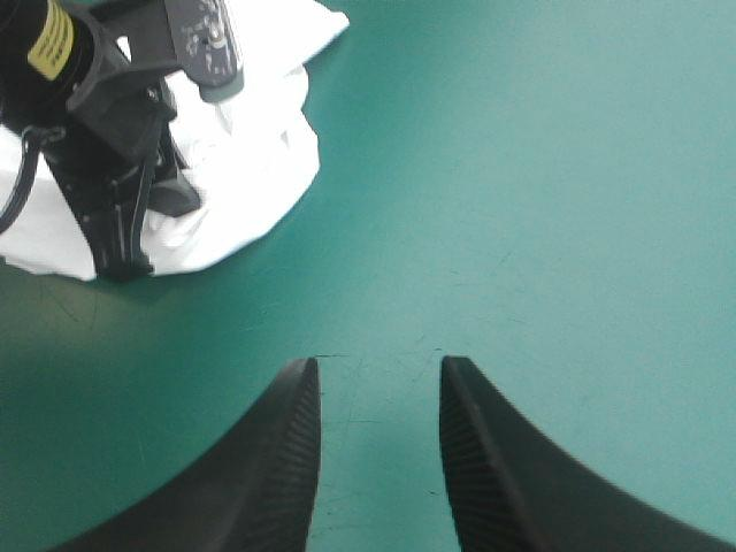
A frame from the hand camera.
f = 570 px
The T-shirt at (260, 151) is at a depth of 0.41 m.
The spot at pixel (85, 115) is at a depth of 0.27 m.
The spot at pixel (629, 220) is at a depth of 0.41 m.
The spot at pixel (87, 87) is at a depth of 0.26 m.
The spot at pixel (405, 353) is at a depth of 0.39 m.
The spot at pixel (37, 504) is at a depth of 0.37 m.
